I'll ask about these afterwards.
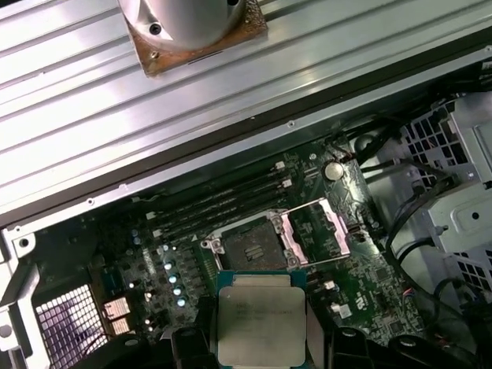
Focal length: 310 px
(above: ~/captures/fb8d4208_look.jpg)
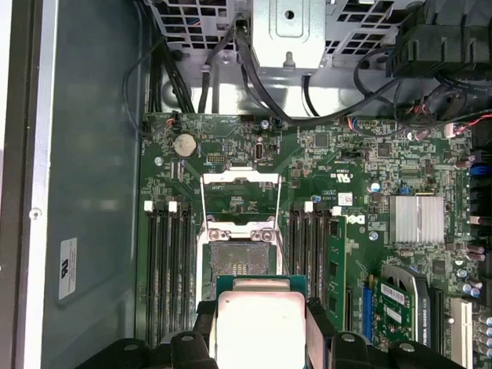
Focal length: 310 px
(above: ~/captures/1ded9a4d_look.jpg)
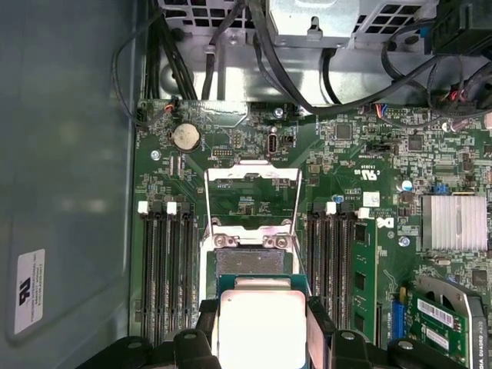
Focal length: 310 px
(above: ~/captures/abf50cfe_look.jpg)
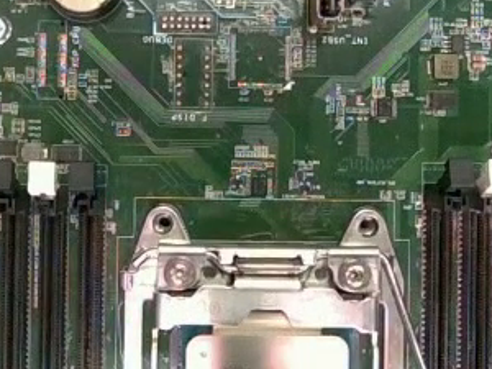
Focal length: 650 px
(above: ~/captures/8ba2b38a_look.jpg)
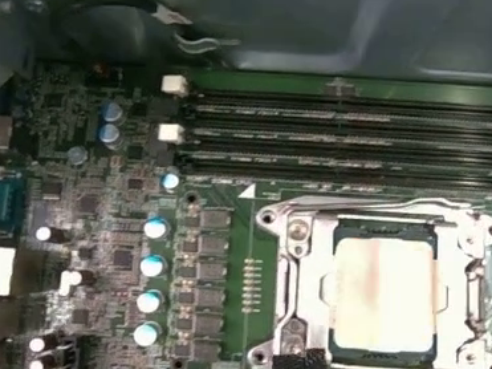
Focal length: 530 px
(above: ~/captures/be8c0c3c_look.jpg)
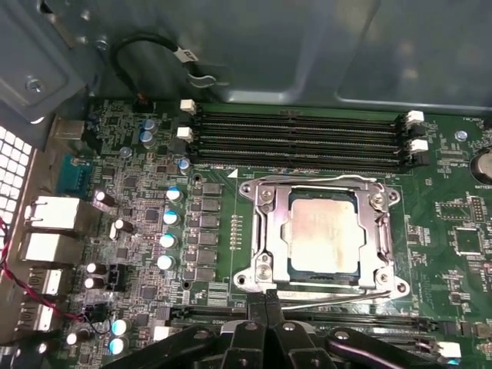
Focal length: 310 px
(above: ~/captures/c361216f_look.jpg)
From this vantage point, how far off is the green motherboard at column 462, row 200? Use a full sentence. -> The range from the camera to the green motherboard at column 462, row 200 is 195 millimeters.
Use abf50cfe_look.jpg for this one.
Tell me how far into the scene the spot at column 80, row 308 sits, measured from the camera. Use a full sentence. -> The spot at column 80, row 308 lies at roughly 162 millimeters from the camera.
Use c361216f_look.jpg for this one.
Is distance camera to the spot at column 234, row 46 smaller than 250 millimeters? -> Yes.
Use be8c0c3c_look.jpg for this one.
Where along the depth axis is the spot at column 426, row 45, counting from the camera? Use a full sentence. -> From the lens, the spot at column 426, row 45 is about 195 millimeters away.
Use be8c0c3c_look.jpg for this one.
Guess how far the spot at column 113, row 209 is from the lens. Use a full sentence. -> Looking through the camera, the spot at column 113, row 209 is about 220 millimeters away.
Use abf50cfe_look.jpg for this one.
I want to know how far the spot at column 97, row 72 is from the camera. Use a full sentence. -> The z-distance from the camera to the spot at column 97, row 72 is 175 millimeters.
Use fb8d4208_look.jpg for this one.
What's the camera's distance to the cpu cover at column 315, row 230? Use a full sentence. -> The distance from the camera to the cpu cover at column 315, row 230 comes out to 342 millimeters.
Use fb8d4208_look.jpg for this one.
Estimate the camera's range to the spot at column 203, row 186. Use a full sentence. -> Seen from the camera, the spot at column 203, row 186 lies at a depth of 345 millimeters.
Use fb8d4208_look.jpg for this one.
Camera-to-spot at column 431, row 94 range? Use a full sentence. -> Relative to the camera, the spot at column 431, row 94 sits at a depth of 309 millimeters.
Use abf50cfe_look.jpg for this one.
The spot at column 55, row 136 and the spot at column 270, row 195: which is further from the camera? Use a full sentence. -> Of the spot at column 55, row 136 and the spot at column 270, row 195, the one sitting further away is the spot at column 270, row 195.
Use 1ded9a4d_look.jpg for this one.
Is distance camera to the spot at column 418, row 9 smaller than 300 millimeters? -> Yes.
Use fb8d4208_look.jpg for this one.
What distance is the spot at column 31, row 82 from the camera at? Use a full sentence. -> The estimated depth of the spot at column 31, row 82 from the camera is 378 millimeters.
